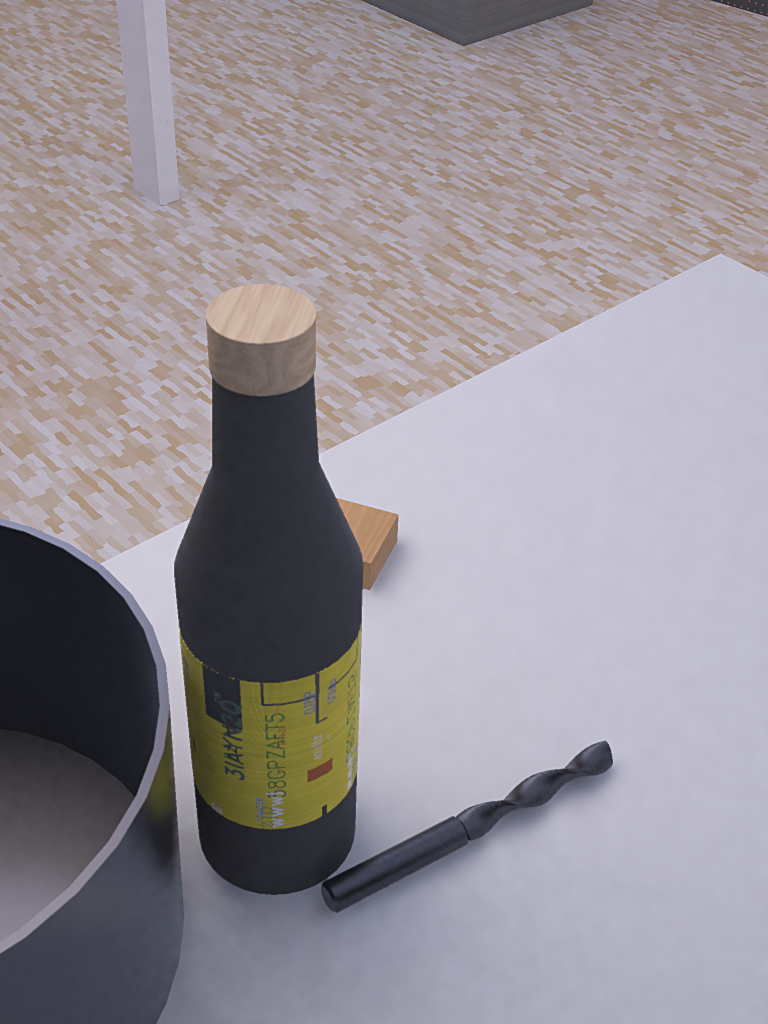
1. Does the bottle stretch wider than 0.13m?
No.
2. Estimate how far from the lens the bottle is. (Unit: m) Reply in plain English.
Close to 0.400m.
3. How much distance separates the camera from the drill bit? (Unit: m) Reply in plain English.
0.502m.
4. Measure the bottle at x=270, y=611 to the drill bit at x=456, y=831, straight line. (Unit: m) Reply in plain English.
Close to 0.149m.
